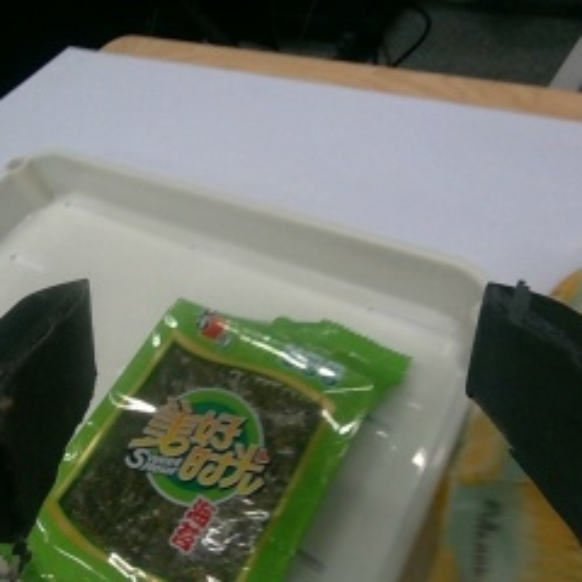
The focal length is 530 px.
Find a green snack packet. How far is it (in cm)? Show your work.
Location: (200, 464)
Edge pixels: (105, 402), (310, 524)
Apparent size = sqrt((310 - 105)^2 + (524 - 402)^2) = 239 px
Physical size: about 10.3 cm
Depth = focal length * physical size / apparent size = 530 * 10.3 / 239 = 22.8 cm
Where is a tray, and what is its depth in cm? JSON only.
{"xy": [73, 219], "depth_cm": 36.6}
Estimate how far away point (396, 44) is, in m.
1.557
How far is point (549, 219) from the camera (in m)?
0.280
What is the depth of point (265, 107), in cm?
40.3
